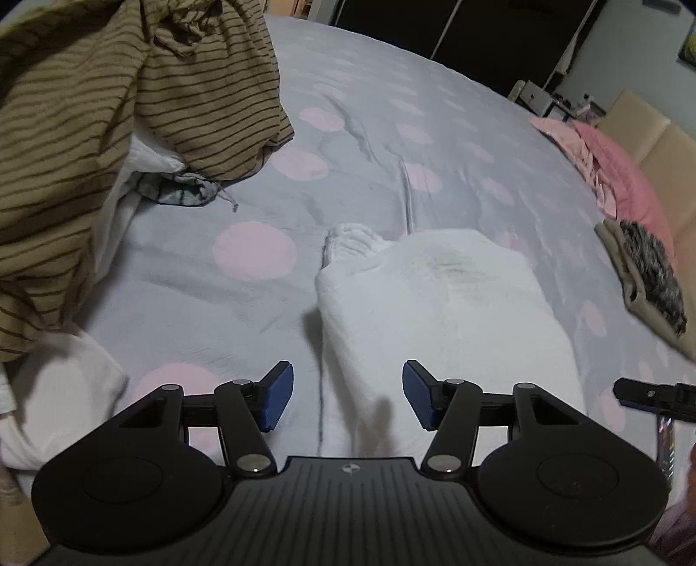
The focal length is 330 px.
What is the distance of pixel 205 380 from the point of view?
19.5 centimetres

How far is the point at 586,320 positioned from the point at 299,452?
41.8 centimetres

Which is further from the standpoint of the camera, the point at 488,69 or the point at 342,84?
the point at 488,69

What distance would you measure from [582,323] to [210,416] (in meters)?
0.46

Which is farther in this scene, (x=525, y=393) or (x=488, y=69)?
(x=488, y=69)

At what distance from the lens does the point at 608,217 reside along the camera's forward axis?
779 mm

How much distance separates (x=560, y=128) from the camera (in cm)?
102.3

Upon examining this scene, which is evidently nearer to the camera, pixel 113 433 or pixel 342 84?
pixel 113 433

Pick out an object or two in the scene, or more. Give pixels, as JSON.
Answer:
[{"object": "folded white fleecy garment", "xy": [439, 313]}, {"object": "mottled black-and-grey knit", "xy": [647, 279]}, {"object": "pink pillow", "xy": [618, 170]}]

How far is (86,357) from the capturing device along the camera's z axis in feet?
0.54

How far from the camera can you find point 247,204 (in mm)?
294

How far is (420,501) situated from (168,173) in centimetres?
31.0

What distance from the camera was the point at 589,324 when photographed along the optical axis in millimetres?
371

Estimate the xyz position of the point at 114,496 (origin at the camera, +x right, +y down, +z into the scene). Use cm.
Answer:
(-4.5, 3.9, 4.0)

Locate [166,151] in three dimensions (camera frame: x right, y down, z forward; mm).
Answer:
(-164, -125, 237)

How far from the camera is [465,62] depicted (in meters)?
1.86

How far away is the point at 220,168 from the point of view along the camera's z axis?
0.920ft

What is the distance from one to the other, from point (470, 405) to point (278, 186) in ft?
0.98
